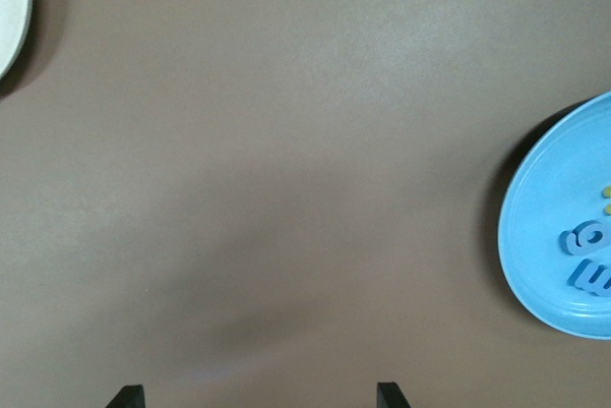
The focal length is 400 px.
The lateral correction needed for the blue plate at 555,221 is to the right.
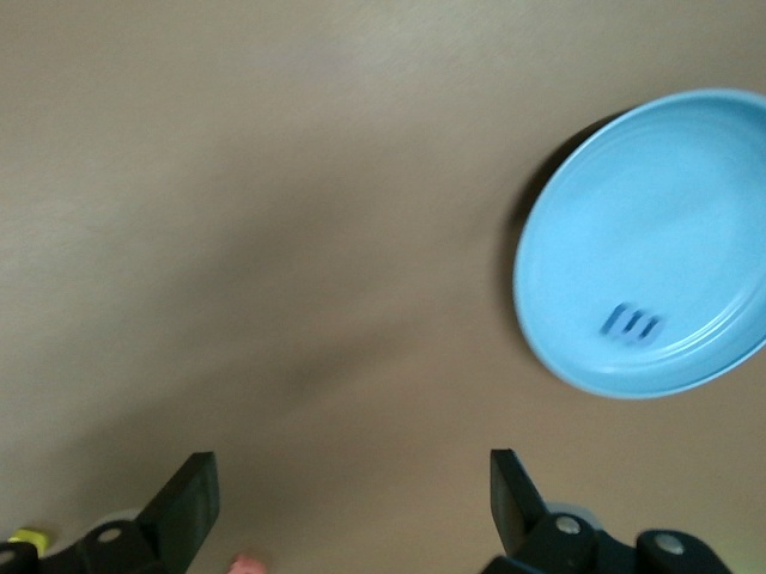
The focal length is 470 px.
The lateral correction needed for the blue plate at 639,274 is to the right.
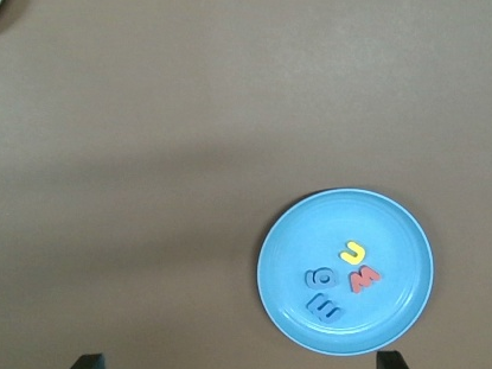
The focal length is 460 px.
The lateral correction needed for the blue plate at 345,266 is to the right.
